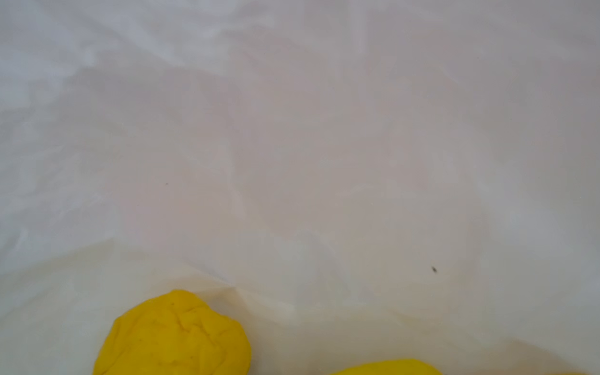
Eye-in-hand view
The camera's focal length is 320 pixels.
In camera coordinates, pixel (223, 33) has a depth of 317 mm.
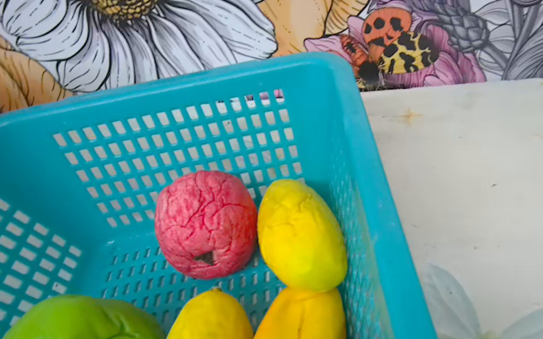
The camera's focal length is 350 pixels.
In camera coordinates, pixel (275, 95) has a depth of 272 mm.
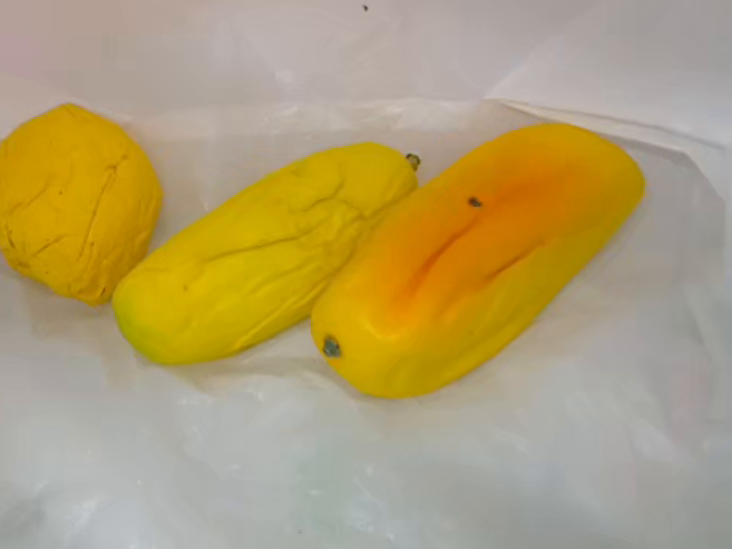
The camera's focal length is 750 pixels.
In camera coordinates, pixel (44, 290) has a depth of 293 mm.
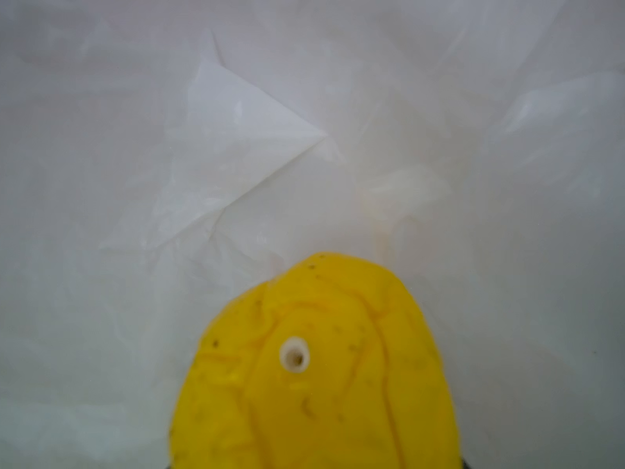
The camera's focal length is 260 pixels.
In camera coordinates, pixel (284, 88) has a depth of 215 mm.
